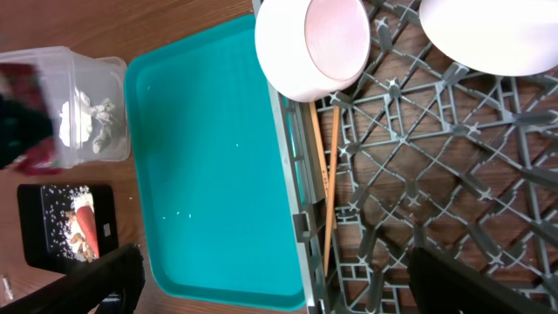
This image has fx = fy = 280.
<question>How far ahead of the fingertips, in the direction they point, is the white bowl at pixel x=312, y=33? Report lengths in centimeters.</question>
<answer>I'd say 18.5 cm.</answer>
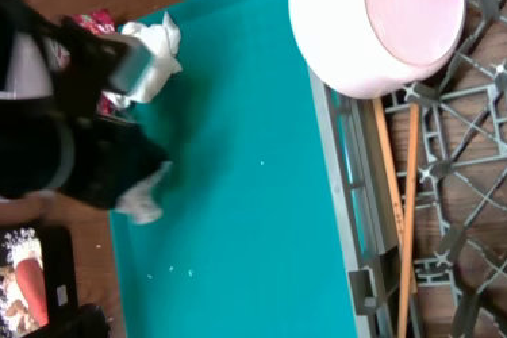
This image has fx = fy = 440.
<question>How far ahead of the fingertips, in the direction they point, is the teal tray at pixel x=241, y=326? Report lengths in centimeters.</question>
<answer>I'd say 26.5 cm.</answer>
